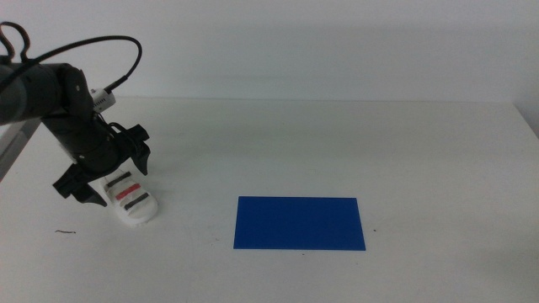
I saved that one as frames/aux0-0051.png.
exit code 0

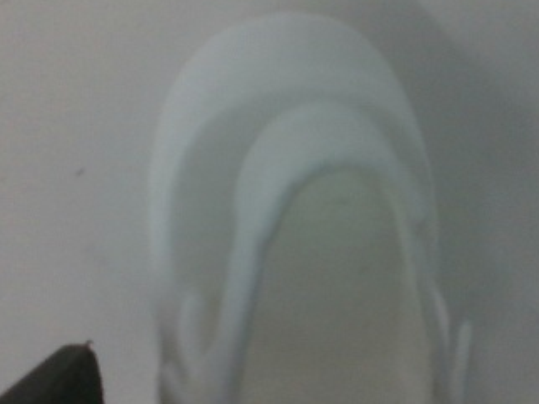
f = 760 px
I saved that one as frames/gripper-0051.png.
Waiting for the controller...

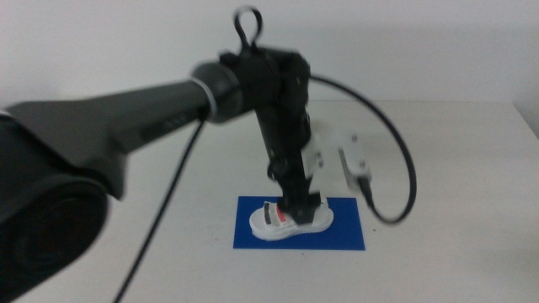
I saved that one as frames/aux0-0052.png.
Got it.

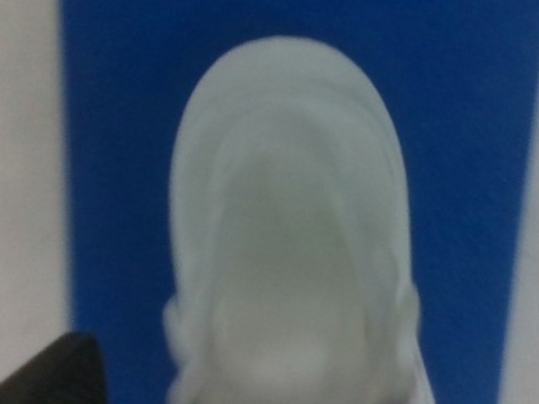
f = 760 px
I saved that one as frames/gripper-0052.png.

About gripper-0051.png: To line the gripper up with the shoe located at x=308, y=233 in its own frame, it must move 16 millimetres up.
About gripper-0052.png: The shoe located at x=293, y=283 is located 42 millimetres from the end effector's fingertips.
